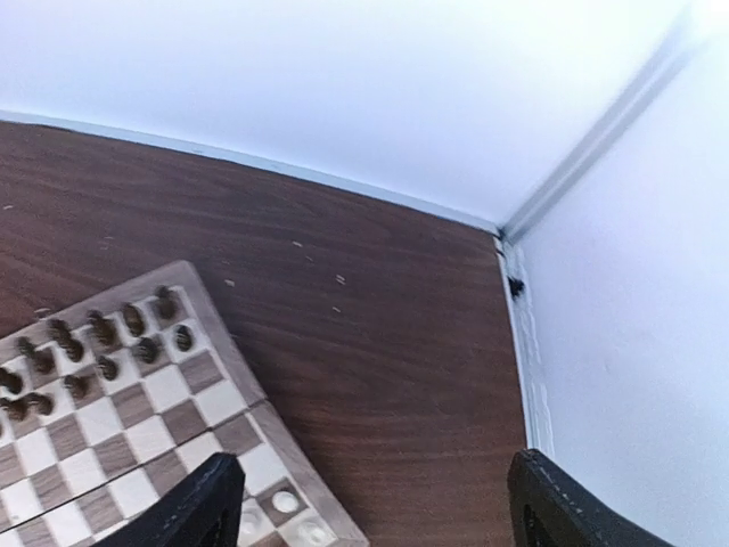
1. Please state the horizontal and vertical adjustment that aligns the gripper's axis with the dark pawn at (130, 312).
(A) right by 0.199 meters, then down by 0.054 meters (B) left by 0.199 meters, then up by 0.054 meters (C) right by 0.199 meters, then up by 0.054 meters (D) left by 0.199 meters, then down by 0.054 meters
(D) left by 0.199 meters, then down by 0.054 meters
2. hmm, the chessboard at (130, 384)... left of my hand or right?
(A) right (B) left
(B) left
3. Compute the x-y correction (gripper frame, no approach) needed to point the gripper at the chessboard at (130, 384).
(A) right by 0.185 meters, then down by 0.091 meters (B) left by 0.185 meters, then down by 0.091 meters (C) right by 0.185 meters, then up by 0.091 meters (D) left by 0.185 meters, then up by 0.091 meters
(B) left by 0.185 meters, then down by 0.091 meters
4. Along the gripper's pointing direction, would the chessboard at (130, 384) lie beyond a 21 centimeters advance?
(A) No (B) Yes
(A) No
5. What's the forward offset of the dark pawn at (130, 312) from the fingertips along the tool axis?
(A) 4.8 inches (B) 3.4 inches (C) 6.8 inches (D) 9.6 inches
(C) 6.8 inches
